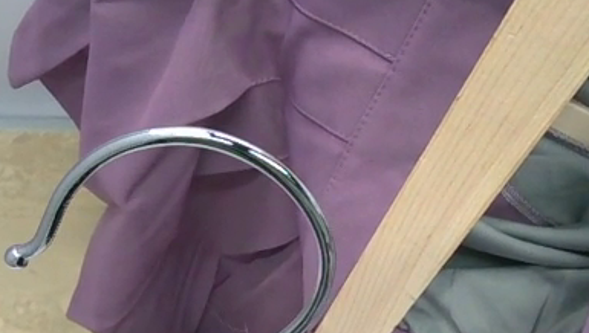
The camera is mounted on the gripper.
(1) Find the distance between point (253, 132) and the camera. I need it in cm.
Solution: Around 35.3 centimeters.
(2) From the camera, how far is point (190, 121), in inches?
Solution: The depth is 13.1 inches.
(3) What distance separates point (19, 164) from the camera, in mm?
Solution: 660 millimeters.
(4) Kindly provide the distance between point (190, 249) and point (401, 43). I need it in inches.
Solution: I'd say 8.3 inches.
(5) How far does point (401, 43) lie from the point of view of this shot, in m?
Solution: 0.289 meters or so.
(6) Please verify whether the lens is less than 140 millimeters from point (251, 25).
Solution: no
